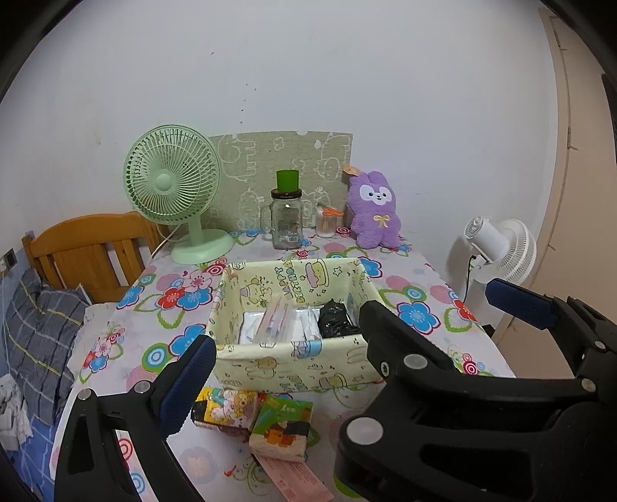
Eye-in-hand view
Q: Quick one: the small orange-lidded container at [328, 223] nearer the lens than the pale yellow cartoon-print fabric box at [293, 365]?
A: No.
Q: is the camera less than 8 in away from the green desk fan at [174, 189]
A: No.
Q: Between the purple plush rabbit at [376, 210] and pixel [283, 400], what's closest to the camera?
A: pixel [283, 400]
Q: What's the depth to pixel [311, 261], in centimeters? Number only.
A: 33.9
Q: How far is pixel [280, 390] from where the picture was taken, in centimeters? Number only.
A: 25.1
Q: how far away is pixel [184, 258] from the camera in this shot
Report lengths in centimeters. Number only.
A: 51.9
